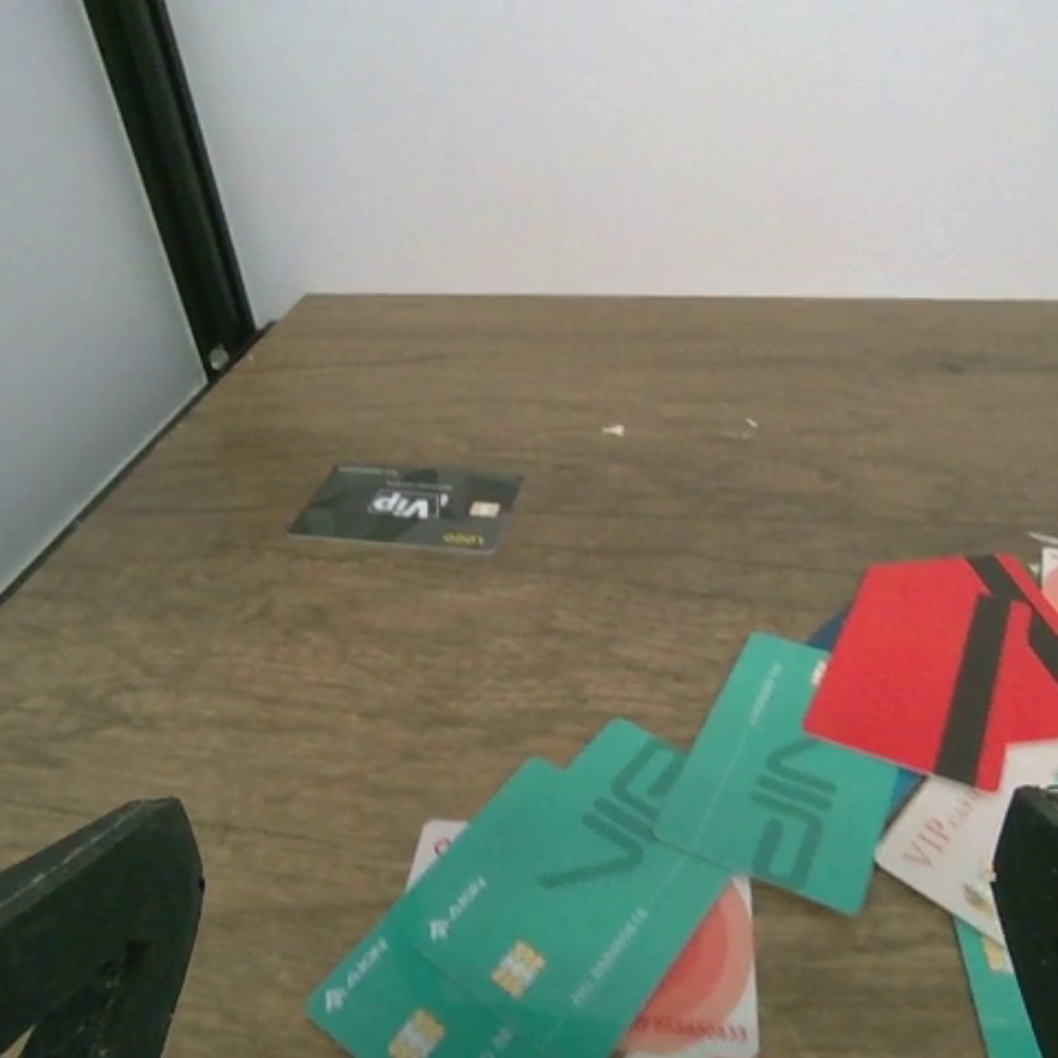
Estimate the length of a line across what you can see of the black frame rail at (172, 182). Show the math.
Physical size ≈ 3.9 cm
Opposite edges: (145, 191), (210, 170)
Size in the image = √((210 - 145)² + (191 - 170)²) = 68 px
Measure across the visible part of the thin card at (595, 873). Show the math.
Physical size ≈ 7.5 cm
Opposite edges: (481, 1004), (674, 783)
Size in the image = √((674 - 481)² + (1004 - 783)²) = 293 px
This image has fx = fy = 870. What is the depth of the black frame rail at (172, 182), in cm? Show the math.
Depth = focal length × physical size / size in the image = 870 × 3.9 / 68 = 49.9 cm
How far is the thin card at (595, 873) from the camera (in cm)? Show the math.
Depth = focal length × physical size / size in the image = 870 × 7.5 / 293 = 22.3 cm
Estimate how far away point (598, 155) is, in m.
0.48
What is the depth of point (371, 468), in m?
0.38
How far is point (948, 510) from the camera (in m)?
0.34
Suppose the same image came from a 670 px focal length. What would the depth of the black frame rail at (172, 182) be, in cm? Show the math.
Depth = focal length × physical size / size in the image = 670 × 3.9 / 68 = 38.4 cm
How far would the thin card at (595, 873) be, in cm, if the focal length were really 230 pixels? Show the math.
Depth = focal length × physical size / size in the image = 230 × 7.5 / 293 = 5.9 cm
